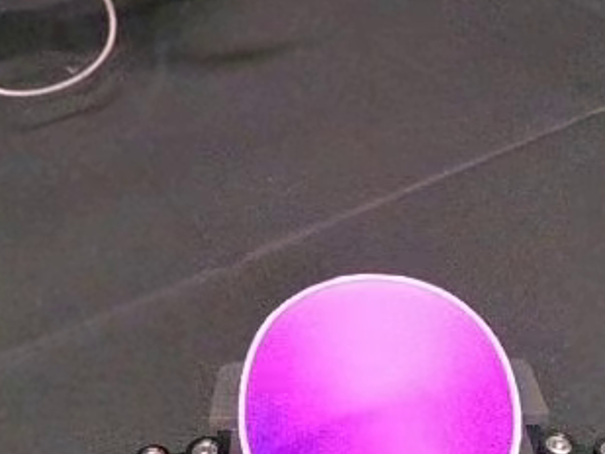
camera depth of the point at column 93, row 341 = 28.3cm
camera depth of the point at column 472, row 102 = 40.0cm
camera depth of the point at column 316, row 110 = 39.4cm
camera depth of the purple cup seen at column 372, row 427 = 17.8cm
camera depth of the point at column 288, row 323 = 16.1cm
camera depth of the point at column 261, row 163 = 36.1cm
